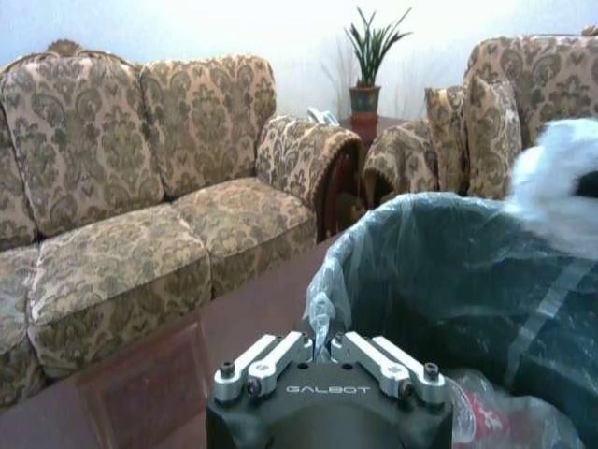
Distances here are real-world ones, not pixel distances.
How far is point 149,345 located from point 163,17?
159.2 centimetres

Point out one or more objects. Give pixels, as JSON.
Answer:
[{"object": "bin", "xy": [448, 282]}]

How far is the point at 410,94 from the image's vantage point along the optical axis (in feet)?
10.223

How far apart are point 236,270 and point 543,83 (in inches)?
62.15

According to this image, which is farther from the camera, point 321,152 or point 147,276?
point 321,152

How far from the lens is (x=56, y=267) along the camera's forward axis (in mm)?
1125

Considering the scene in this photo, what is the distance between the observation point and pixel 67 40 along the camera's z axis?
148.9cm

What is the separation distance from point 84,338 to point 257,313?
620mm

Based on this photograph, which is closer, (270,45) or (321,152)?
(321,152)

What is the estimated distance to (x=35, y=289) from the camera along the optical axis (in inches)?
40.90

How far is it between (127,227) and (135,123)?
436 mm

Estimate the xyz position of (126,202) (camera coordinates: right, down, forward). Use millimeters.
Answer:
(-878, -86, 1506)

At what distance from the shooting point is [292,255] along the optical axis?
4.598 feet

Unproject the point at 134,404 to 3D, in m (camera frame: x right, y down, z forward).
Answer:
(-0.340, 0.270, 0.607)

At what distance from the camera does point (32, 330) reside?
0.914 meters

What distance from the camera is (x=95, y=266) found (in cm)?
109.4

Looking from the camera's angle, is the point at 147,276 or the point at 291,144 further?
the point at 291,144

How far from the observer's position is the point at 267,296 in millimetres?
848
